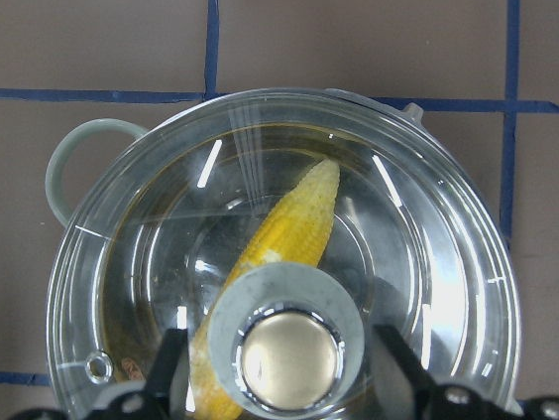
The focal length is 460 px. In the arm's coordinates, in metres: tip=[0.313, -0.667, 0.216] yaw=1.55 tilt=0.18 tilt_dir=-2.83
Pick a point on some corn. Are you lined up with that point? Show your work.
Corn: pixel (294, 233)
Going straight down, the gripper lands at: (279, 337)
Error right in the image ≈ 0.011 m
Error up in the image ≈ 0.036 m
Image right, in the arm's axes = (cos(yaw), sin(yaw)) = (cos(1.55), sin(1.55)) = (0.021, 1.000)
Image up, in the arm's axes = (-sin(yaw), cos(yaw)) = (-1.000, 0.021)
Move = error right × image right + error up × image up = 0.011 × (0.021, 1.000) + 0.036 × (-1.000, 0.021) = (-0.036, 0.012) m
Target = tip + move = (0.313, -0.667) + (-0.036, 0.012) = (0.277, -0.655) m
Distance to move = √((-0.036)² + 0.012²) = 0.038 m
Lined up (within 0.02 m)? 0.038 ≥ 0.02, so no
